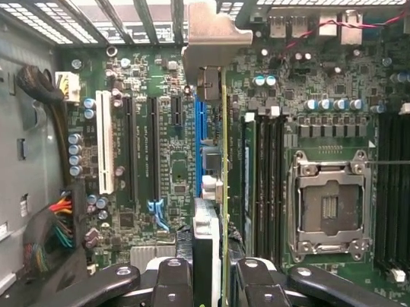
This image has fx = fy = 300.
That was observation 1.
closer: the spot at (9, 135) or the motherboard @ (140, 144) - the spot at (9, 135)
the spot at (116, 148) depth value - 25.7 cm
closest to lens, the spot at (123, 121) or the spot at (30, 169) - the spot at (30, 169)
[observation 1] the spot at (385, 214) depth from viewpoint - 27.9 cm
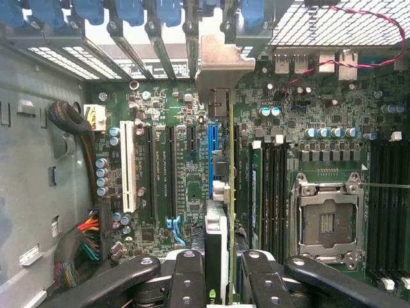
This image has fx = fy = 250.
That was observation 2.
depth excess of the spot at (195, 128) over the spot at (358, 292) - 15.8 cm
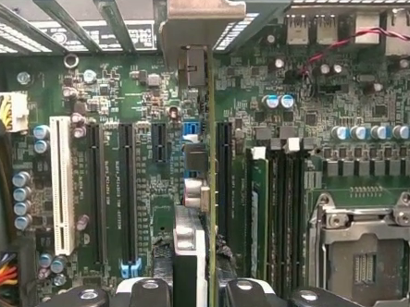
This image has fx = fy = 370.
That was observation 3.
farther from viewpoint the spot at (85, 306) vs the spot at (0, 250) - the spot at (0, 250)
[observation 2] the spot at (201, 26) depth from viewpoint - 13.5 cm
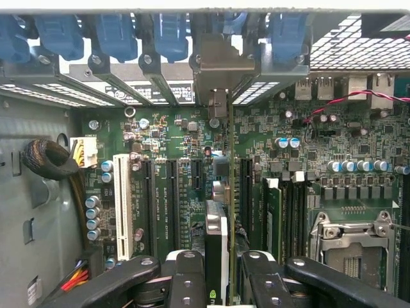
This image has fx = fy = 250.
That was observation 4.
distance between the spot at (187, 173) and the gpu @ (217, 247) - 10.0 cm
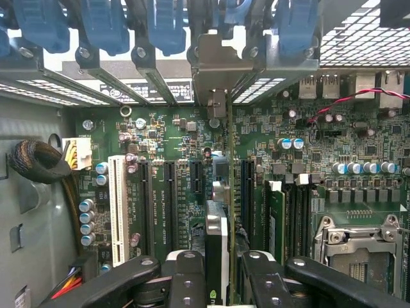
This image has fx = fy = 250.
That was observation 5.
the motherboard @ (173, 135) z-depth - 20.1 cm
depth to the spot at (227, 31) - 8.9 cm
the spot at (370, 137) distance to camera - 20.4 cm
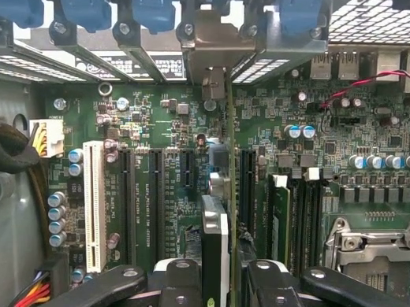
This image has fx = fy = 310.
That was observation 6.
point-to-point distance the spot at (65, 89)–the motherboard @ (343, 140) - 19.1 cm
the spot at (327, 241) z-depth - 21.9 cm
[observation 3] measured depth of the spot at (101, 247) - 23.4 cm
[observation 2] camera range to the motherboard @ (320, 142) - 25.1 cm
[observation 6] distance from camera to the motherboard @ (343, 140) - 21.4 cm
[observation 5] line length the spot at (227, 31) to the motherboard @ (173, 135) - 12.0 cm
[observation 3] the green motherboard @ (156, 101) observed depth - 23.0 cm
